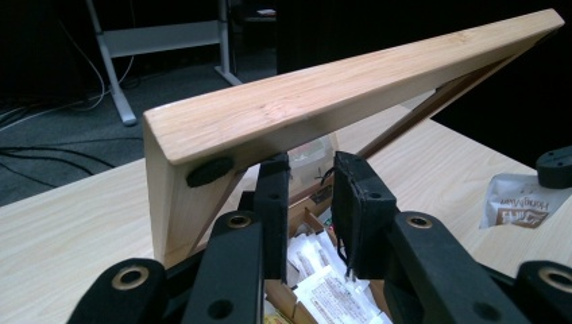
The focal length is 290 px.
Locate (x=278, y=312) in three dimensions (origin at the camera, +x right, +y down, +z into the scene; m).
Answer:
(-0.007, 0.131, 0.255)

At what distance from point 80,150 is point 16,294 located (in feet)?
4.635

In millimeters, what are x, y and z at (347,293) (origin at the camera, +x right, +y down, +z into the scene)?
(53, 114, 253)

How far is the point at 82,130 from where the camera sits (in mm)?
1596

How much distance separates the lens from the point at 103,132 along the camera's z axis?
158.9 centimetres

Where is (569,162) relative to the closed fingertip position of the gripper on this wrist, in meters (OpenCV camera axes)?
(0.183, -0.007, 0.084)

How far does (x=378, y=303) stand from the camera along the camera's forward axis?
9.81 inches

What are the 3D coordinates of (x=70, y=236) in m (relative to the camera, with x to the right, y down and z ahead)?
(-0.256, 0.089, 0.345)

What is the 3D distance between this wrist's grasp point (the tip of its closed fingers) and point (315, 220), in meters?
0.195

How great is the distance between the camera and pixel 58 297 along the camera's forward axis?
29.1 centimetres

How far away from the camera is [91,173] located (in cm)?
134.3

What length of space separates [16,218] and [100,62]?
6.157 ft

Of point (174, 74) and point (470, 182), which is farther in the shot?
point (174, 74)

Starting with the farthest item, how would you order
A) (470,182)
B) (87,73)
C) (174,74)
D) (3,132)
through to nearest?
(174,74) → (87,73) → (3,132) → (470,182)

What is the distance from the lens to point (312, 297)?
248 mm

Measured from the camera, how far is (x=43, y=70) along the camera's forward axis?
1.534 metres

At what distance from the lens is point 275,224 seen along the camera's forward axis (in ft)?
0.251

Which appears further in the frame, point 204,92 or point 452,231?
point 204,92

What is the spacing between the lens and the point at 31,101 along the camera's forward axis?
1.745m

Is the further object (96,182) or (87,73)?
(87,73)

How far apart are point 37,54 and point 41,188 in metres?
0.730

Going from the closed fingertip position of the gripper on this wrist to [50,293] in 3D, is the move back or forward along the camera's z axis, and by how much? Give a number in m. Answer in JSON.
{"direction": "forward", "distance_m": 0.180}

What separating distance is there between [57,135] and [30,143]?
11.7cm

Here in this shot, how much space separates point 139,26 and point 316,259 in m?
2.058

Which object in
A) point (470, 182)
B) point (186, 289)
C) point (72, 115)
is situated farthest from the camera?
point (72, 115)

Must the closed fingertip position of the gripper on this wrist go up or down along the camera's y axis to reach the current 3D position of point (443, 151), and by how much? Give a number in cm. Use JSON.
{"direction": "up", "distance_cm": 2.7}

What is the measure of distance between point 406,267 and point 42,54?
6.529 ft
